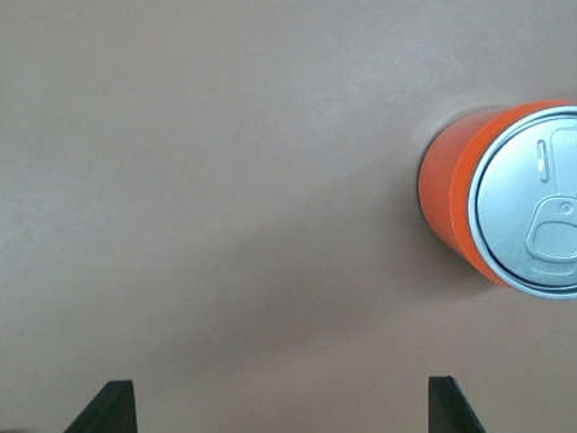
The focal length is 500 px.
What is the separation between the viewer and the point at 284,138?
61.9 cm

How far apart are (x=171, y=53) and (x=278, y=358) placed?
1.352 feet

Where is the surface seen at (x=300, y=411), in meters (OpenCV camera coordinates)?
(0.016, 0.262, 0.676)

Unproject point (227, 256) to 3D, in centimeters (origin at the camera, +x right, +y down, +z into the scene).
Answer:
(-7.7, 5.1, 65.1)

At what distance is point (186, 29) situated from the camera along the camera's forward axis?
609 mm

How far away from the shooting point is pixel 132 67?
622 mm

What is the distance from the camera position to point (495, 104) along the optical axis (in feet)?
1.930

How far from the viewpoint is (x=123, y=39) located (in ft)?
2.027

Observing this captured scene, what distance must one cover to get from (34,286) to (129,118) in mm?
261

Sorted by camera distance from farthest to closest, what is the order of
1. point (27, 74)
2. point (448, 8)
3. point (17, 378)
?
point (17, 378) → point (27, 74) → point (448, 8)

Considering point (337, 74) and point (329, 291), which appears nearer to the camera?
point (337, 74)

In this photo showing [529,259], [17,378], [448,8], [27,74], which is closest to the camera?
[529,259]

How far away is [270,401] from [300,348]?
3.38 inches

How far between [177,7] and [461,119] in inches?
14.43

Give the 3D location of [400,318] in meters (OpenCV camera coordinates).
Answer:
(0.146, 0.132, 0.643)

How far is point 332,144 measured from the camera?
2.017ft

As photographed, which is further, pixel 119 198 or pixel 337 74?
pixel 119 198

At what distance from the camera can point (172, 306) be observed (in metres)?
0.669

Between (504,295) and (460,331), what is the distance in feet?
0.239

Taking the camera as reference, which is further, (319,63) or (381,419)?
(381,419)

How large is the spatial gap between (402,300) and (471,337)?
104 mm

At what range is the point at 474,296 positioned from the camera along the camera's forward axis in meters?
0.629

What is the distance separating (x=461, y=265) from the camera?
2.048ft
